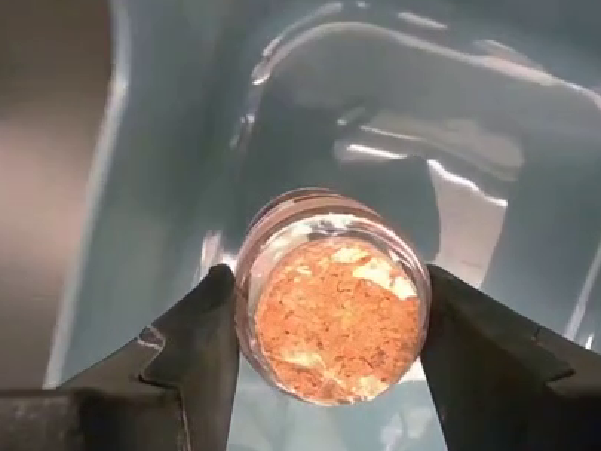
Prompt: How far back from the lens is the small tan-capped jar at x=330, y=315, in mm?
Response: 90 millimetres

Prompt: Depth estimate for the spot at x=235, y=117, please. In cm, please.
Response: 16.6 centimetres

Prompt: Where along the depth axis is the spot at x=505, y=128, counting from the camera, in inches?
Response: 6.7 inches

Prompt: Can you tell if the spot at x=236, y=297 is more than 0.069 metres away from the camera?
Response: yes

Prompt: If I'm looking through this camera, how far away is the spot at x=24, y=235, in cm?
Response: 17.6 centimetres

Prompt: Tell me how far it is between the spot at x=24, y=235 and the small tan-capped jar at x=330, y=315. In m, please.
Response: 0.138 metres

